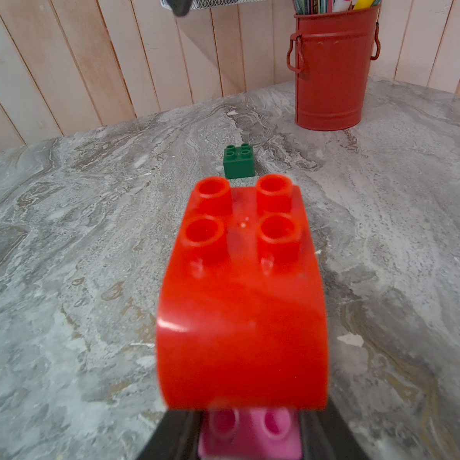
Would carrying the dark green brick at (239, 161) to the pink brick at (249, 438) move it farther from the camera or closer to the camera?

closer

In this gripper camera view, is the dark green brick at (239, 161) too wide to fit between fingers that open to 17 mm? True or false?

true

quick one: in the image, would the dark green brick at (239, 161) go down or up to get to the pink brick at (249, 438)?

down

